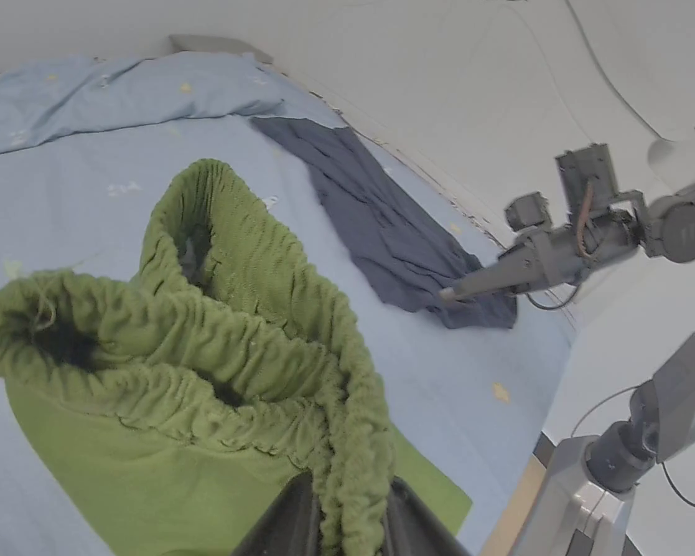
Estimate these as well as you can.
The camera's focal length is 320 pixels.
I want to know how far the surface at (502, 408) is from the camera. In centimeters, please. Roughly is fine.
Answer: 41
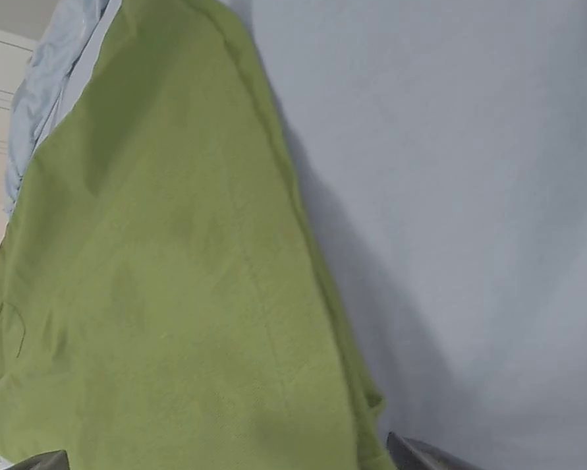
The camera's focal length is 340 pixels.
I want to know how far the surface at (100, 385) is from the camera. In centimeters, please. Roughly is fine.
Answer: 14
